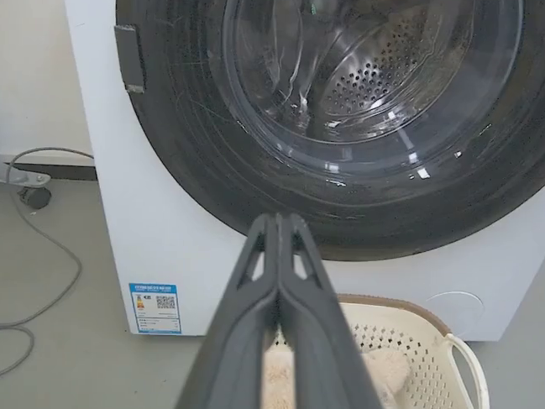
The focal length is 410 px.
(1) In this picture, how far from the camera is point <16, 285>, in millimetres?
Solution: It's about 776 mm away.
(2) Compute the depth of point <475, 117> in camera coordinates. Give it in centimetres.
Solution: Around 46.4 cm.
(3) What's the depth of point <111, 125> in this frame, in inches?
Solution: About 18.1 in.
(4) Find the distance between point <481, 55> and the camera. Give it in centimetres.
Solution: Looks like 44.6 cm.
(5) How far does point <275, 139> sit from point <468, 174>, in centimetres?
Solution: It's about 22.8 cm.
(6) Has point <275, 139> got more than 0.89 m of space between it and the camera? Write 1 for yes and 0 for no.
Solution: 0
